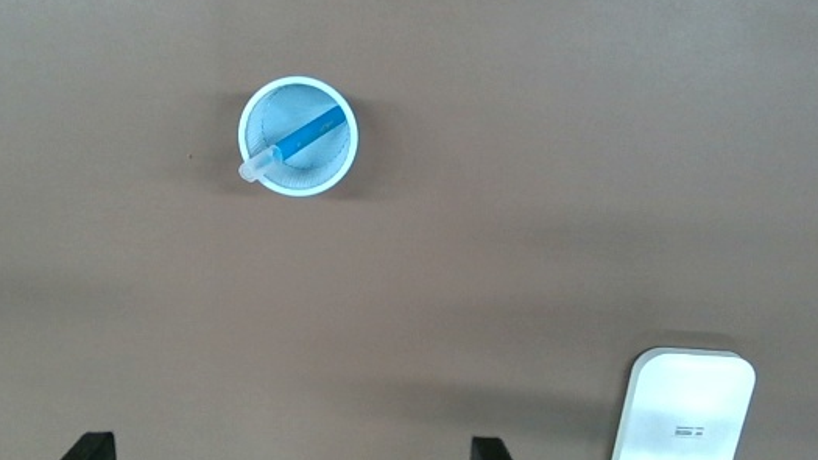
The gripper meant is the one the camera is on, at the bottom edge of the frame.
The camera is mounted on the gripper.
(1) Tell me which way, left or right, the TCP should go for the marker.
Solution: left
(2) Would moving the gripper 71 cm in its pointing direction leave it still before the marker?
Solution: No
